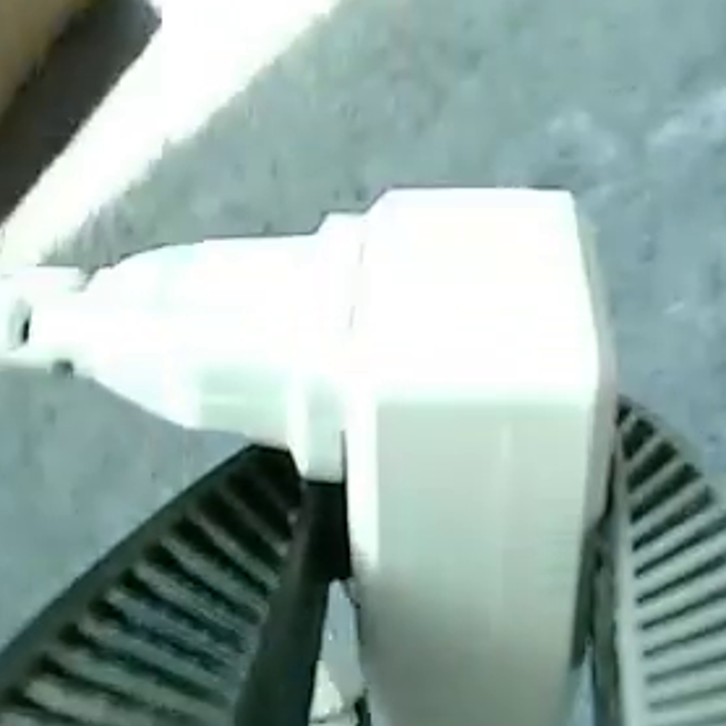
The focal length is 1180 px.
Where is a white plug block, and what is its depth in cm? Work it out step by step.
Pixel: (481, 400)
Edge pixels: (348, 472), (607, 472)
Size in the image = 607 − 348 = 259 px
Actual size ≈ 2.3 cm
Distance from the camera = focal length × actual size / size in the image = 1180 × 2.3 / 259 = 10.5 cm
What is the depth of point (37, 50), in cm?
27.4
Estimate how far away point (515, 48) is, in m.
0.23
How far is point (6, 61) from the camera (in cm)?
26.7
